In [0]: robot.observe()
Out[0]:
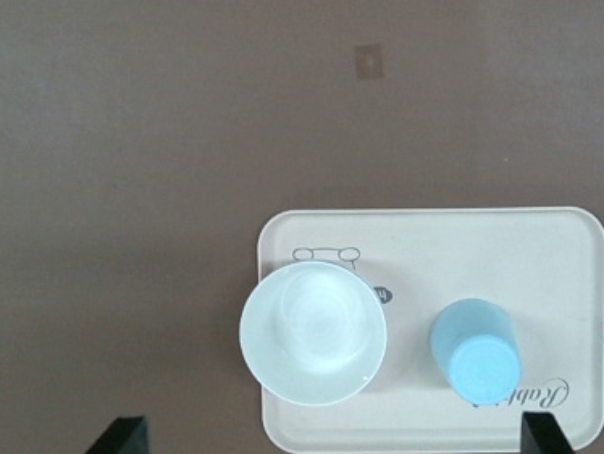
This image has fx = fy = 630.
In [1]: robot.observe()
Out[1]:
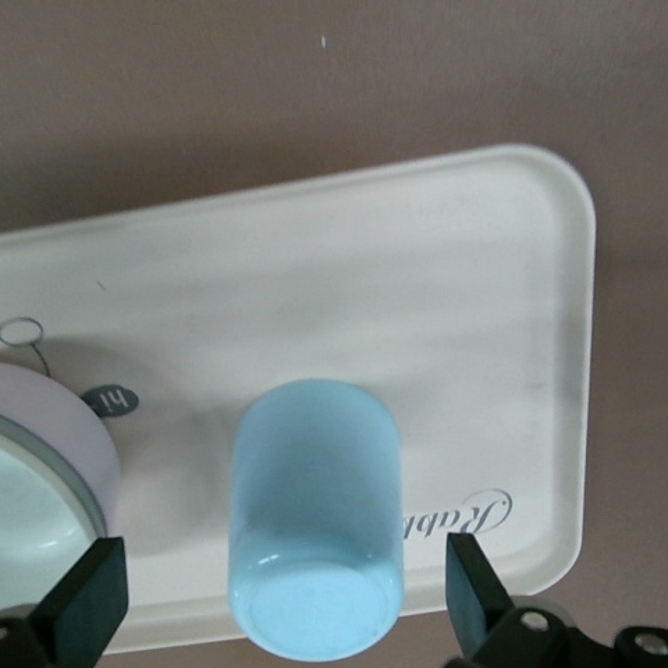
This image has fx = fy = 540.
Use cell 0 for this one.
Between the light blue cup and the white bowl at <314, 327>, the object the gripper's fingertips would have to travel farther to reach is the white bowl.
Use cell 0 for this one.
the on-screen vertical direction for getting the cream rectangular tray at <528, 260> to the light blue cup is down
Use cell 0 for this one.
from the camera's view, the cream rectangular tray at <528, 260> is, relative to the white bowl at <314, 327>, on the right.
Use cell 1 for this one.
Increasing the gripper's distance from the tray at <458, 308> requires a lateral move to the left.
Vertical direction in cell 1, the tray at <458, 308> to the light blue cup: down.
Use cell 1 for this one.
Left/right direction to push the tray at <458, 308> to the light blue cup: left.
